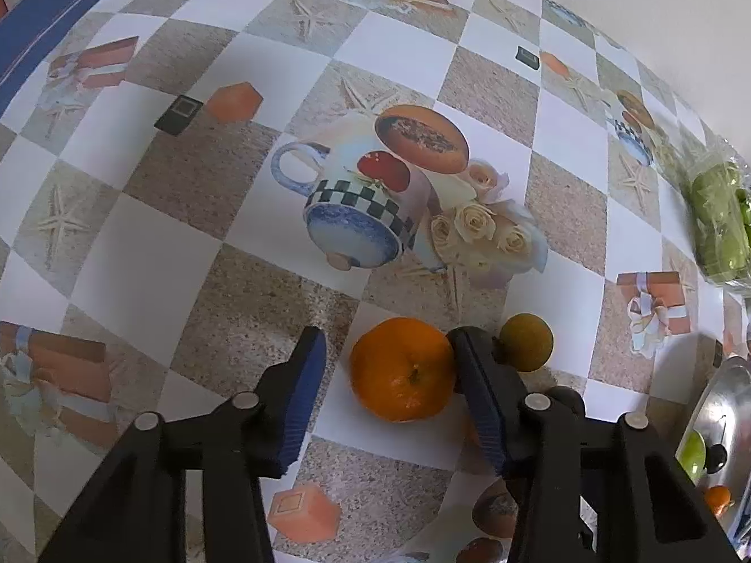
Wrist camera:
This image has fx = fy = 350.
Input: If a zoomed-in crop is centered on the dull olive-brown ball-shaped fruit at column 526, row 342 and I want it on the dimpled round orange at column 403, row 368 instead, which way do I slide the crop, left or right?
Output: Left.
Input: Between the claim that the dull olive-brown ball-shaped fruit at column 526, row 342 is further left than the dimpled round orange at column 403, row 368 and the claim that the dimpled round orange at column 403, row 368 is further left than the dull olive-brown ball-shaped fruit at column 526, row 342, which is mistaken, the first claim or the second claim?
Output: The first claim.
